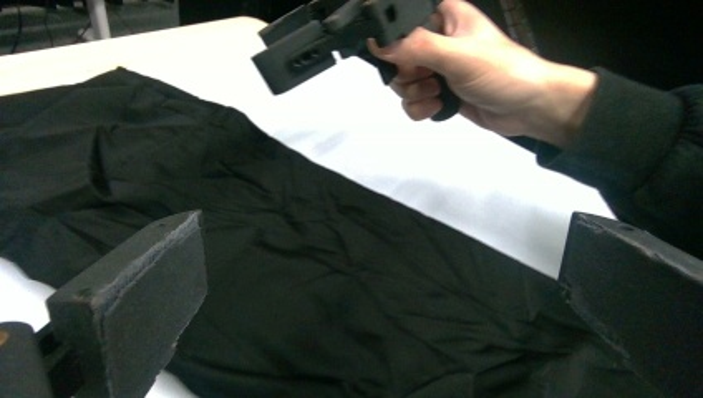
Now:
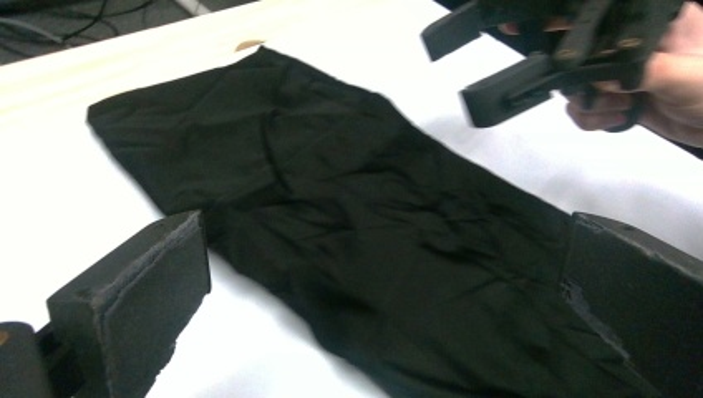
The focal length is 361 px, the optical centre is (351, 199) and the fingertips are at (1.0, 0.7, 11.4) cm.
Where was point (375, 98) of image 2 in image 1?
[228, 111]
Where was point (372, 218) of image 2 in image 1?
[207, 220]
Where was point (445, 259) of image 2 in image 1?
[282, 256]
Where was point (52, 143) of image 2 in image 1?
out of view
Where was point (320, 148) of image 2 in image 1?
[158, 156]
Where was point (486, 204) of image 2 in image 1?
[336, 205]
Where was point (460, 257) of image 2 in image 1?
[299, 254]
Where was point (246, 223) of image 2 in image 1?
[48, 227]
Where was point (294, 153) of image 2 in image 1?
[127, 161]
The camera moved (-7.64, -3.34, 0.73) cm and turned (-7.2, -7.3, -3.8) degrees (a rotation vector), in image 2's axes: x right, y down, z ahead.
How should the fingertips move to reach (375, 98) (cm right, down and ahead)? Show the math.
Match in image 1: (228, 111)
Lens distortion: small
Without the rotation = (228, 111) rotated by (7.2, 7.3, 3.8) degrees = (281, 58)
Parallax in x = 281 − 375 = -94 px
Pixels from centre = 281 − 351 = -70 px
Depth = (focal length × move right − pixels from centre × move ahead) ÷ parallax = (361 × (-7.64) − (-70) × 0.73) ÷ (-94) = (-2758.04 − (-51.1)) ÷ (-94) = -2706.94 ÷ (-94) = 28.8 cm
Right of the camera = (x − centre x) × depth ÷ focal length = (375 − 351) × 28.8 ÷ 361 = 1.9 cm
Down from the camera = (y − centre y) × depth ÷ focal length = (98 − 199) × 28.8 ÷ 361 = -8.1 cm
Offset = (right, down, depth) − fingertips = (1.9, -8.1, 28.8) − (1.0, 0.7, 11.4) = (0.9, -8.8, 17.4) cm
Is that point where the fingertips would close? no
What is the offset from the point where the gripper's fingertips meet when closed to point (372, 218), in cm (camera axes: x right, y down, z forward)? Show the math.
Match in image 1: (207, 220)
Lens distortion: small
Without the rotation = (207, 220) rotated by (7.2, 7.3, 3.8) degrees = (258, 167)
Parallax in x = 258 − 372 = -114 px
Pixels from centre = 258 − 351 = -93 px
Depth = (focal length × move right − pixels from centre × move ahead) ÷ parallax = (361 × (-7.64) − (-93) × 0.73) ÷ (-114) = (-2758.04 − (-67.89)) ÷ (-114) = -2690.15 ÷ (-114) = 23.6 cm
Right of the camera = (x − centre x) × depth ÷ focal length = (372 − 351) × 23.6 ÷ 361 = 1.4 cm
Down from the camera = (y − centre y) × depth ÷ focal length = (218 − 199) × 23.6 ÷ 361 = 1.2 cm
Offset = (right, down, depth) − fingertips = (1.4, 1.2, 23.6) − (1.0, 0.7, 11.4) = (0.4, 0.5, 12.2) cm
Is that point where the fingertips would close? no
